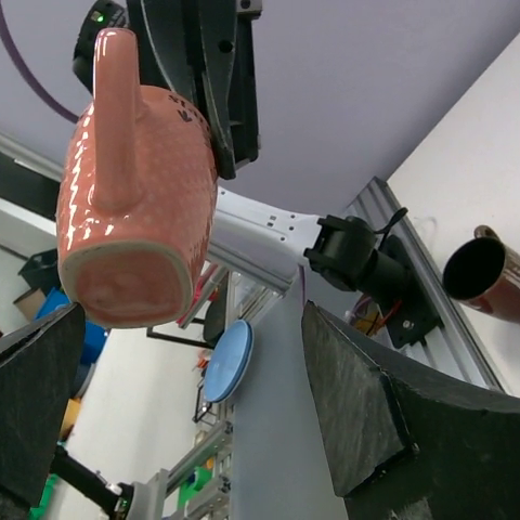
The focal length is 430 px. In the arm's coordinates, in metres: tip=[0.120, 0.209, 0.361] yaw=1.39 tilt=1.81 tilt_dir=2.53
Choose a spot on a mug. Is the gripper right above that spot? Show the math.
Mug: pixel (507, 278)
Going straight down, the gripper lands at: (191, 310)
Gap right in the picture ≈ 0.064 m
Gap up in the picture ≈ 0.203 m
Picture right, in the arm's axes = (cos(yaw), sin(yaw)) = (cos(1.39), sin(1.39)) = (0.180, 0.984)
Picture up, in the arm's axes = (-sin(yaw), cos(yaw)) = (-0.984, 0.180)
Move = gap right × picture right + gap up × picture up = 0.064 × (0.180, 0.984) + 0.203 × (-0.984, 0.180) = (-0.188, 0.100) m
Target = tip + move = (0.120, 0.209) + (-0.188, 0.100) = (-0.068, 0.309) m
Distance to move = √((-0.188)² + 0.100²) = 0.213 m
Lined up (within 0.02 m)? 0.213 ≥ 0.02, so no
